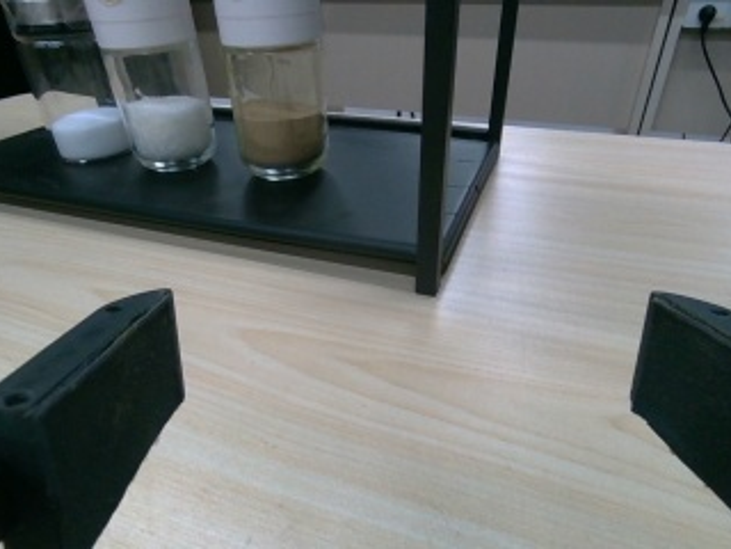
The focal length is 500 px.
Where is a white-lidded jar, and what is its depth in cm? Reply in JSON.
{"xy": [145, 28], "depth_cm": 28.9}
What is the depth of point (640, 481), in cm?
15.0
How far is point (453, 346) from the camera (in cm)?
20.2
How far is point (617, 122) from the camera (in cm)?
147.2
